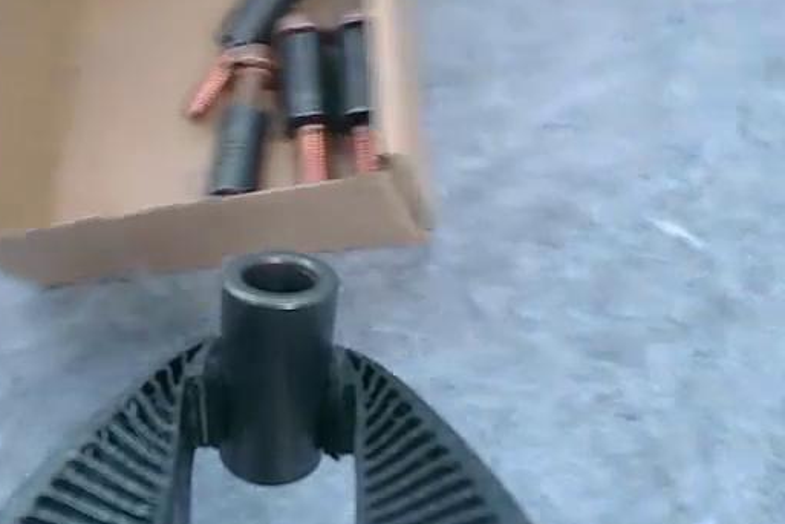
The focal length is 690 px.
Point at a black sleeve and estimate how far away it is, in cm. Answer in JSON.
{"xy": [268, 351], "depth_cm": 10.8}
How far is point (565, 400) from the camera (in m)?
0.184
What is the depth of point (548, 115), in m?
0.217
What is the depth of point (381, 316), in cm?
21.0
